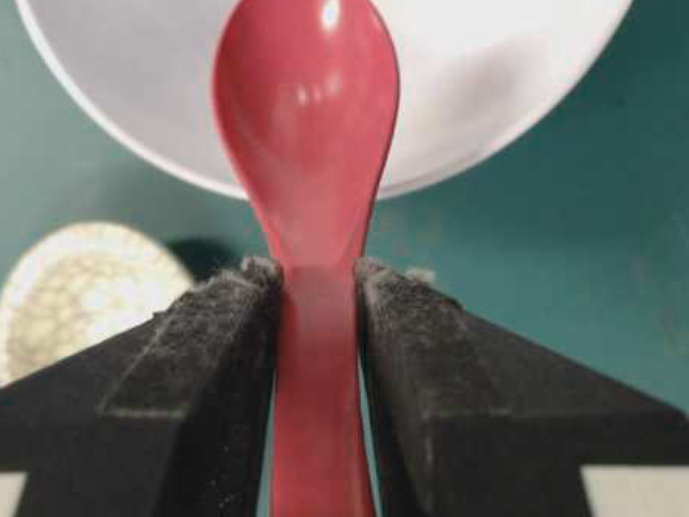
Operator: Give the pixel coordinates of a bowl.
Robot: (127, 0)
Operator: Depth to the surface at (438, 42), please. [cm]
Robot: 27 centimetres
